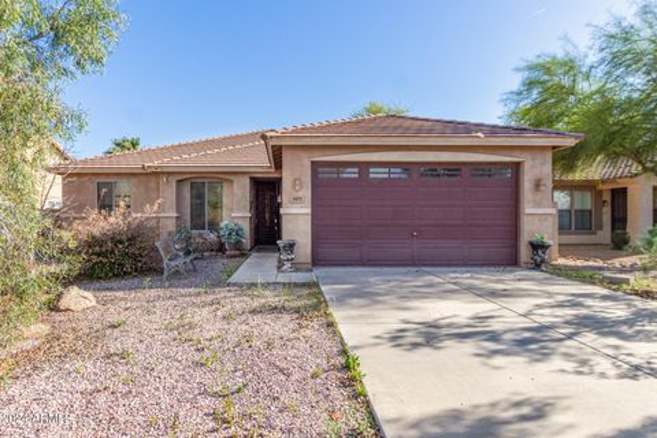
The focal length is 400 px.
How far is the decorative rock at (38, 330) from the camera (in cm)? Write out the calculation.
Edges: (23, 336), (49, 327)
Real size ≈ 38.7 cm
Size in pixels = √((49 − 23)² + (336 − 327)²) = 28 px
Distance from the camera = focal length × real size / size in pixels = 400 × 38.7 / 28 = 552.9 cm
